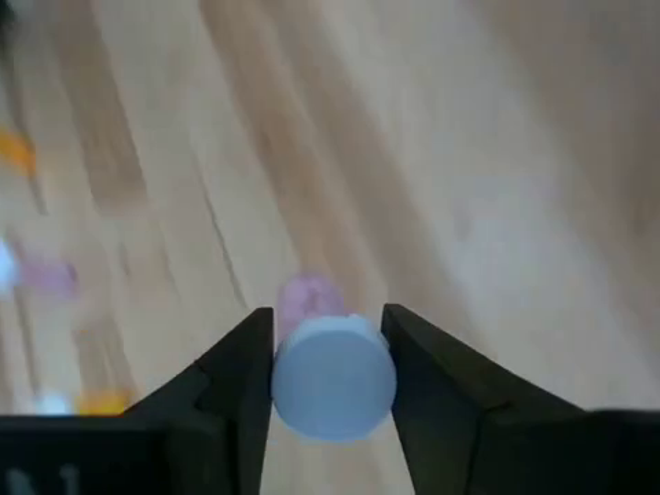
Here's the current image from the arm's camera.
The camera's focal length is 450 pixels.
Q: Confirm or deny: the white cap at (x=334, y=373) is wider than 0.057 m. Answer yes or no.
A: No.
